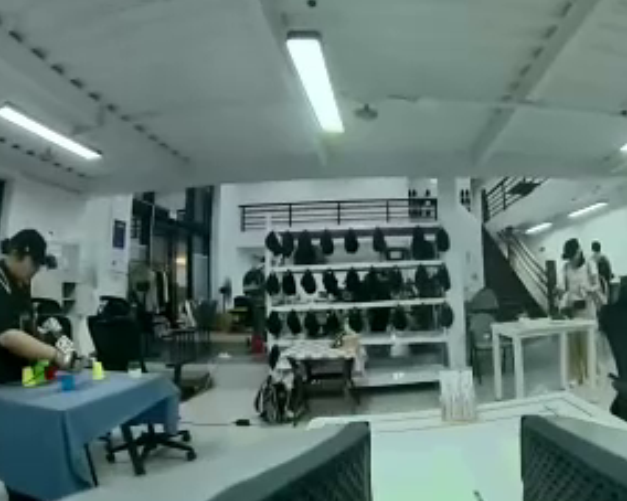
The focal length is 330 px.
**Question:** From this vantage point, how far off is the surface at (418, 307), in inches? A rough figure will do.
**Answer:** 132 in from the camera.

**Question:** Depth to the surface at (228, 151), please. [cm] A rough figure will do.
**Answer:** It's 413 cm away.

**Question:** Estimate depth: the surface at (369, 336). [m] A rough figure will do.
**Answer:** 3.42 m.

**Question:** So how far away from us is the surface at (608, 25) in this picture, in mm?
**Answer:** The surface at (608, 25) sits about 1416 mm away.

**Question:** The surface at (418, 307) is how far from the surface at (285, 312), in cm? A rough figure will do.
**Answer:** Approximately 139 cm.

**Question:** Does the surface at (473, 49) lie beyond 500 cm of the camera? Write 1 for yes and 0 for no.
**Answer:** 0

